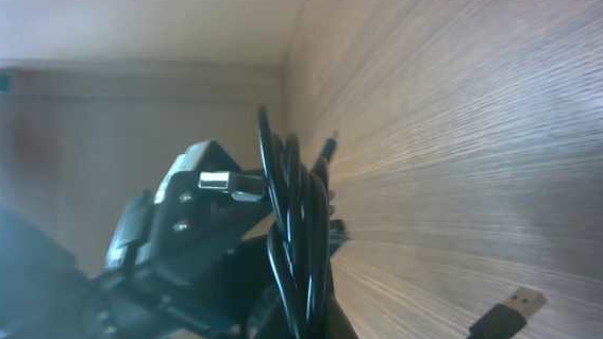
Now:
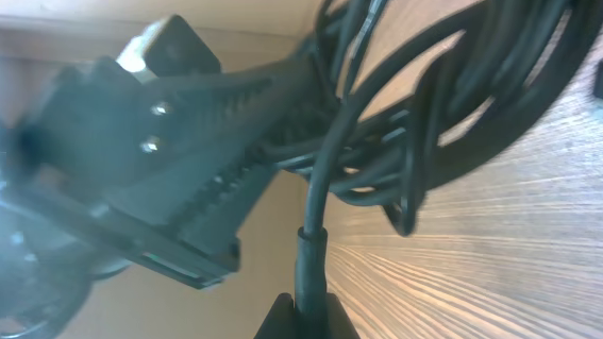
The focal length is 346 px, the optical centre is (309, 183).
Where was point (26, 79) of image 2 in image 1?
[47, 113]
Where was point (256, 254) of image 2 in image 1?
hidden
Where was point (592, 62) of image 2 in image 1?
[431, 151]
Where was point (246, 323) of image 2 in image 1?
hidden
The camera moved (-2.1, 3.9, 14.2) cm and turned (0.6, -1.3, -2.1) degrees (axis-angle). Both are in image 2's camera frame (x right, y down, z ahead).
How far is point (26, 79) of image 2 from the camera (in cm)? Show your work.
Same point in image 1: (47, 113)
Lens distortion: small
With the camera's turn undone = (47, 113) rotated by (-0.6, 1.3, 2.1) degrees = (62, 109)
Shift in x = 62 - 26 = 36 px
Pixels from centre = 62 - 309 = -247 px
Depth = (focal length * move right - pixels from centre * move ahead) / shift = (346 * (-2.1) - (-247) * 14.2) / 36 = (-726.6 - (-3507.4)) / 36 = 2780.8 / 36 = 77.2 cm
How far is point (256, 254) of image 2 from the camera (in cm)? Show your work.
Same point in image 1: hidden, so can't triangulate
Depth by eye ≈ 80.3 cm
